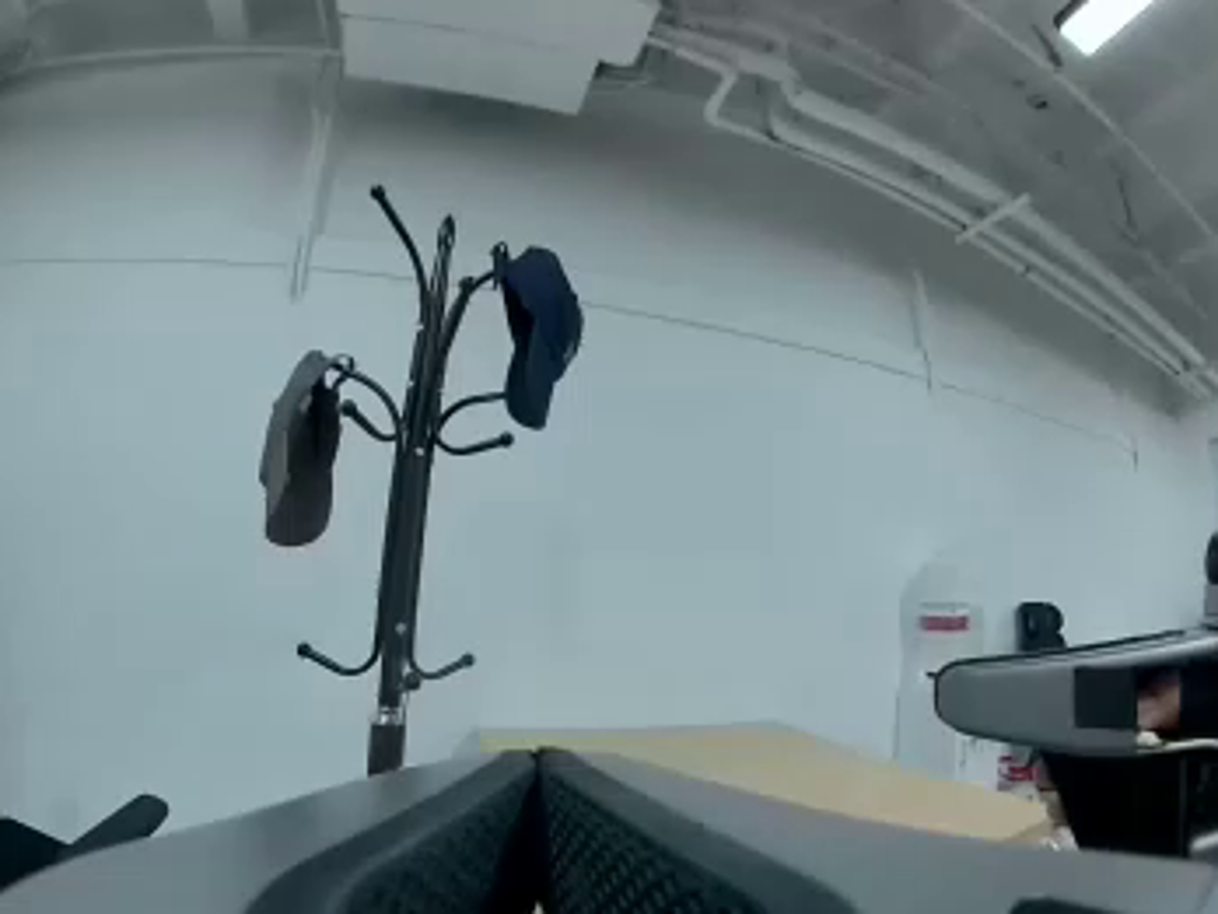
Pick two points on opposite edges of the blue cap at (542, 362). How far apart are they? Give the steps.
Real size ~ 27.7 cm
Edges: (539, 249), (544, 425)
Size in pixels = sqrt((544 - 539)**2 + (425 - 249)**2) = 176 px
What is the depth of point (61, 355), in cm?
143.6
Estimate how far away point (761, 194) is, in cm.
213.9
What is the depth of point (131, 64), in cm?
158.1
